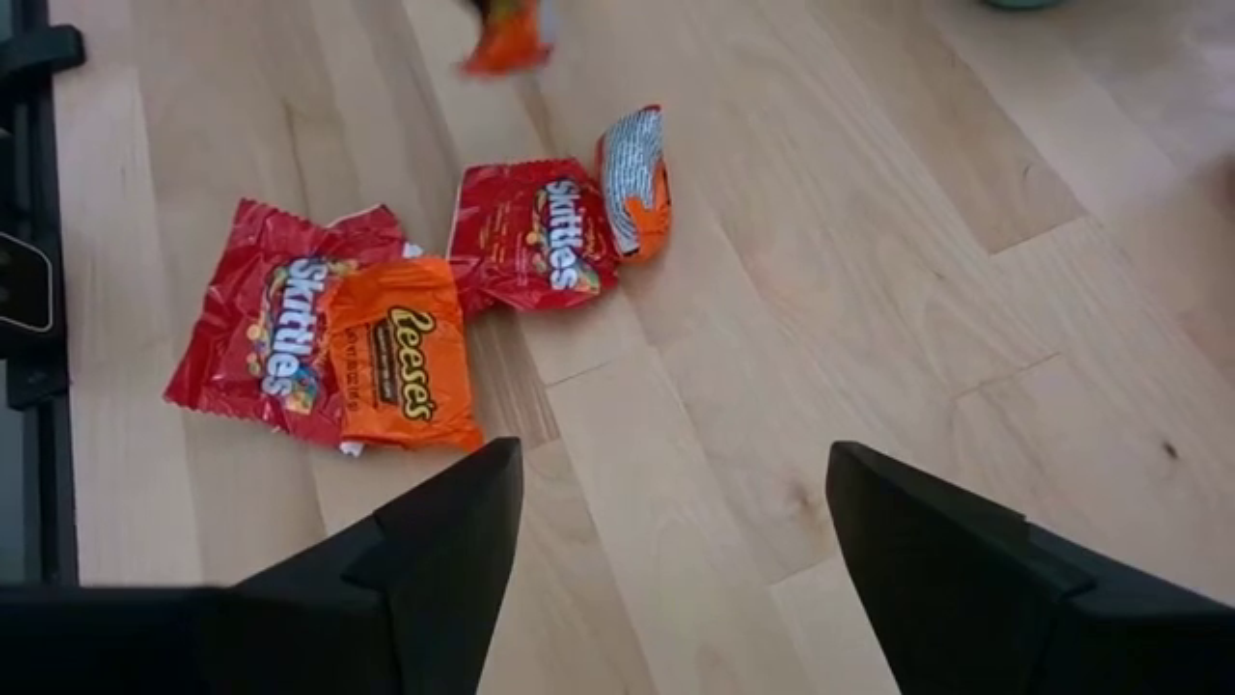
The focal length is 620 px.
How wide must the gripper open to fit around the orange pack at [392, 305] (centimetres)?
4.7 cm.
Report the longest visible dimension of the orange pack at [392, 305]. Measure in centimetres.
6.9 cm.
What's the range from the camera to the orange pack at [392, 305] (centimetres)?
23.0 cm.
Find the real distance, not the image one, between the orange pack at [392, 305] and the red candy pack at [533, 257]. Measure in centimetres.
5.6 cm.
